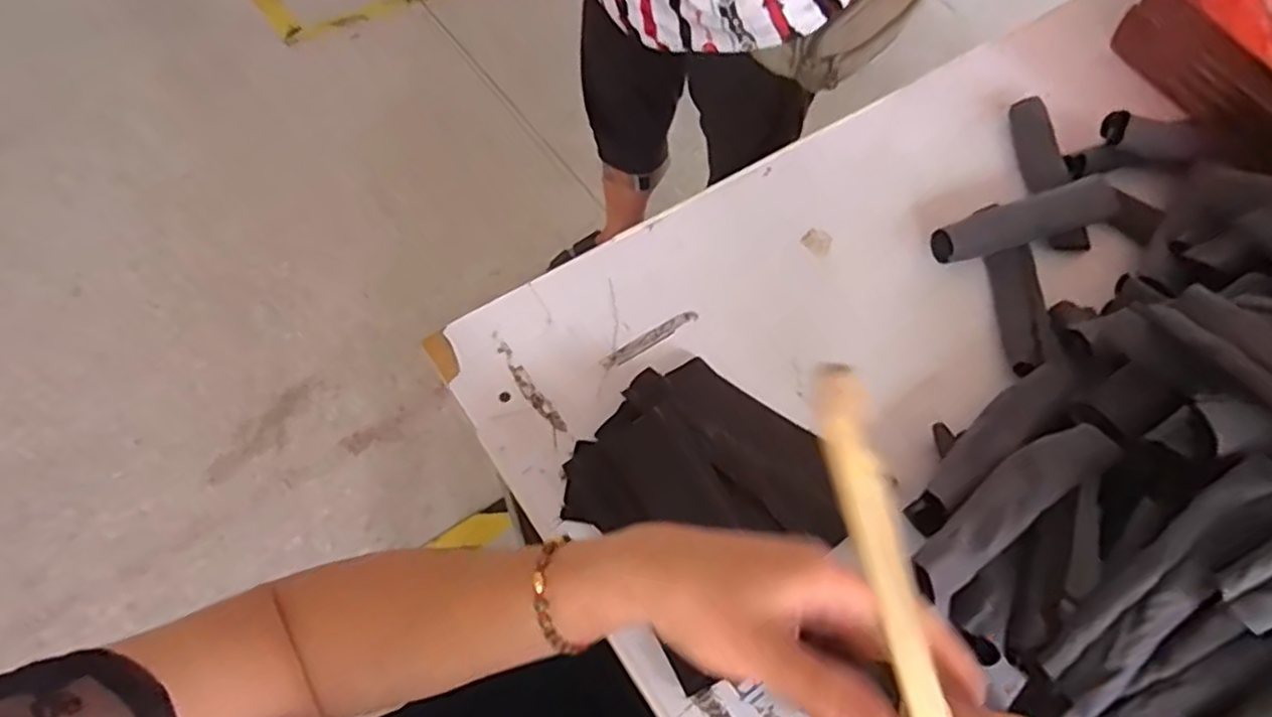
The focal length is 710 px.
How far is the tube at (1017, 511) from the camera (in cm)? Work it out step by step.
Edges: (928, 581), (1097, 429)
Physical span: about 12.7 cm
Span in pixels = sqrt((1097 - 928)^2 + (581 - 429)^2) = 227 px
Distance = focal length * physical span / span in pixels = 710 * 12.7 / 227 = 39.7 cm
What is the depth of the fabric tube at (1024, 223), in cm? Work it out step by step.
Edges: (931, 247), (1117, 192)
Physical span: about 15.0 cm
Span in pixels = sqrt((1117 - 931)^2 + (247 - 192)^2) = 194 px
Distance = focal length * physical span / span in pixels = 710 * 15.0 / 194 = 54.9 cm
